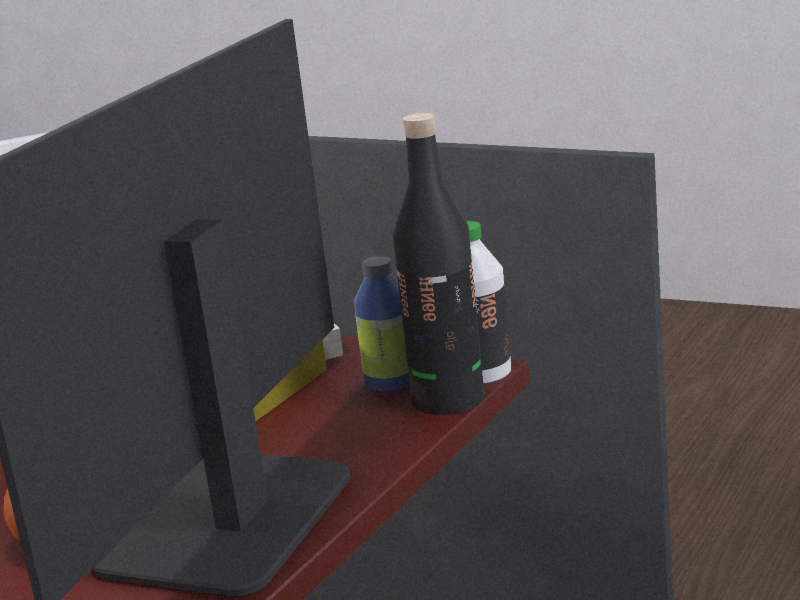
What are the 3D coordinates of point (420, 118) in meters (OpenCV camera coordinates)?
(0.020, -0.174, 1.326)

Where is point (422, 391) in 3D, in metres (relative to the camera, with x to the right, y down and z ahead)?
(0.023, 0.093, 1.407)

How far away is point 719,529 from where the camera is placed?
2819 mm

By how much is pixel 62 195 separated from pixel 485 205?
3.122 ft

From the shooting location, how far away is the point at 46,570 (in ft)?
3.273

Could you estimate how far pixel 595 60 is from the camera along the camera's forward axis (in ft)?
12.478

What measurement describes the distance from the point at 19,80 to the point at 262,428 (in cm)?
363.5

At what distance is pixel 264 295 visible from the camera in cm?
129.7

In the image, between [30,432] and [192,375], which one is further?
[192,375]

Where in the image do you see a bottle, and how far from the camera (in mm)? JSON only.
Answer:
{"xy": [436, 283], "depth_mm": 1354}

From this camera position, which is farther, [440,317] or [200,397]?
[440,317]

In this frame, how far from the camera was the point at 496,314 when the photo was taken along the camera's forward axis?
144.7 centimetres

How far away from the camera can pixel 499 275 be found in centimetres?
144.0

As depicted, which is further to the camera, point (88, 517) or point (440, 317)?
point (440, 317)

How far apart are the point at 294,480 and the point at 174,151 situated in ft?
1.114

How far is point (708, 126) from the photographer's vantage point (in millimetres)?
3732

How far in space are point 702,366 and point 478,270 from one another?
87.73 inches

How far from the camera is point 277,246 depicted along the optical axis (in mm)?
1318
